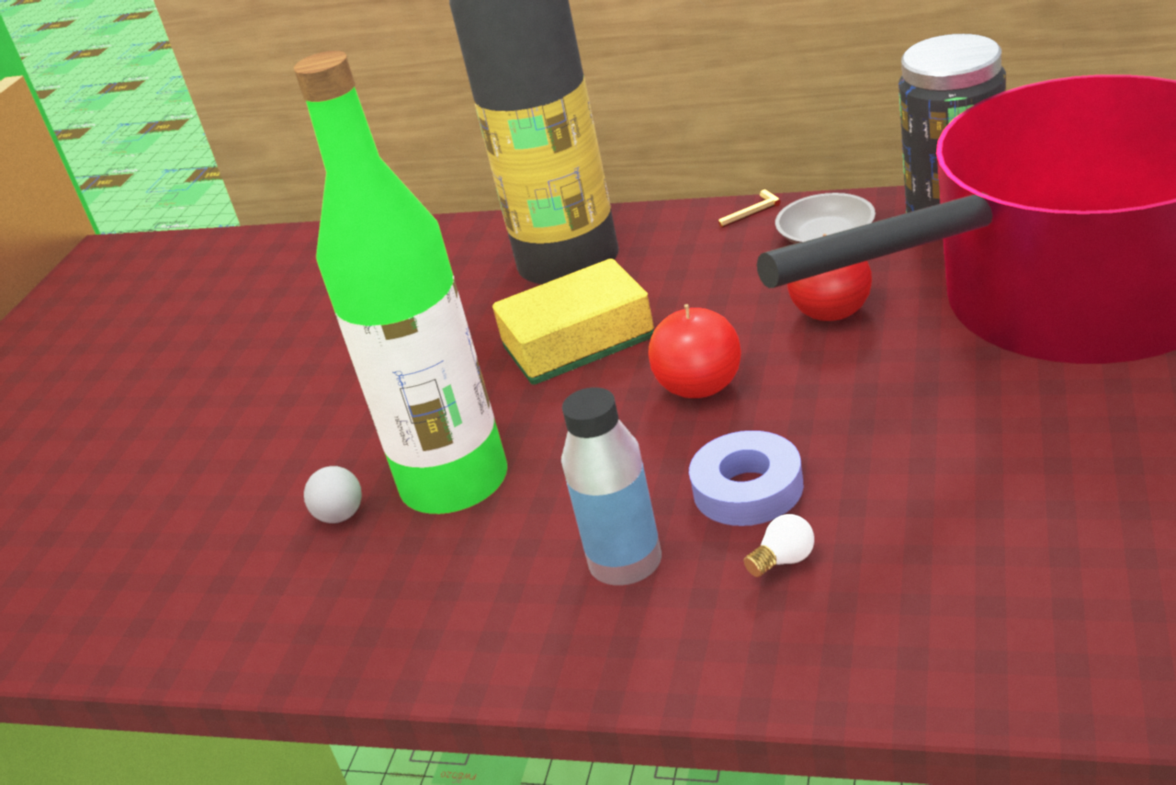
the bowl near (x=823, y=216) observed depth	1.096 m
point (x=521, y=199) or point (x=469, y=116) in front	point (x=521, y=199)
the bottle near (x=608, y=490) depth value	0.754 m
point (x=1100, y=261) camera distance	0.833 m
